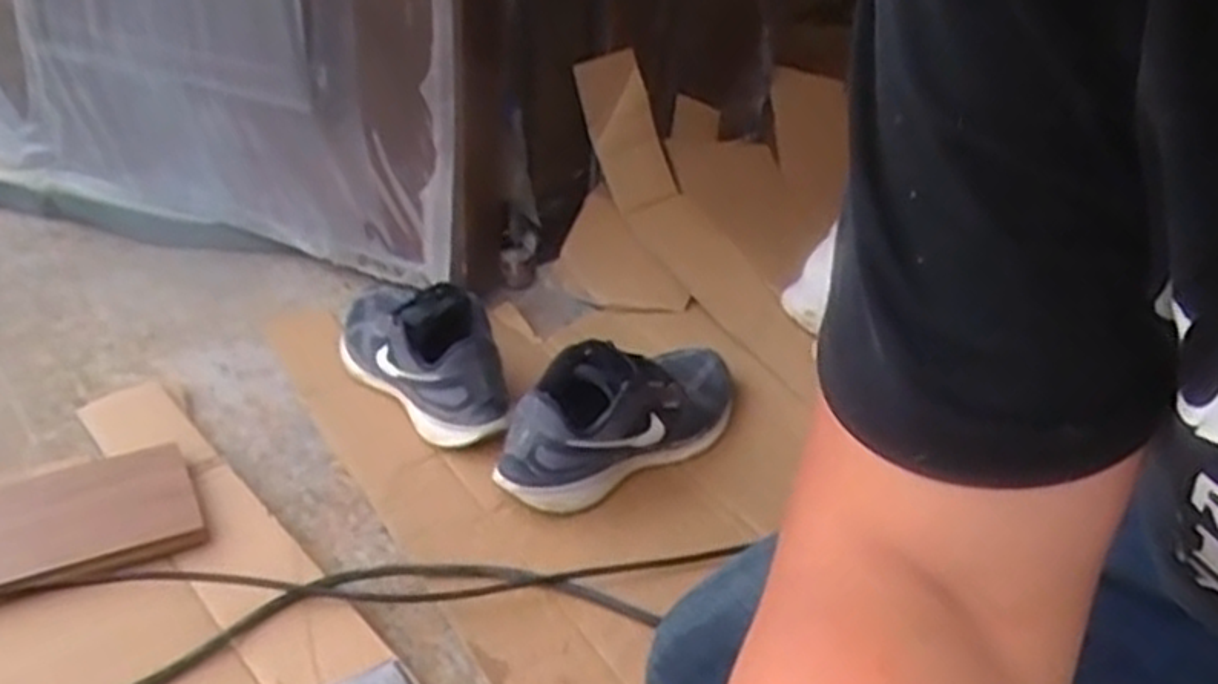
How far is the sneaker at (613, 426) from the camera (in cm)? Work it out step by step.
Opposite edges: (492, 479), (726, 365)
True span parallel to the image plane ≈ 24.7 cm
Apparent span = √((726 − 492)² + (479 − 365)²) = 260 px
Focal length ≈ 1020 px
Distance = focal length × true span / apparent span = 1020 × 24.7 / 260 = 96.9 cm
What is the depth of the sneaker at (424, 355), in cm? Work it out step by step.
Opposite edges: (343, 362), (501, 362)
True span parallel to the image plane ≈ 16.5 cm
Apparent span = 501 − 343 = 158 px
Distance = focal length × true span / apparent span = 1020 × 16.5 / 158 = 106.5 cm
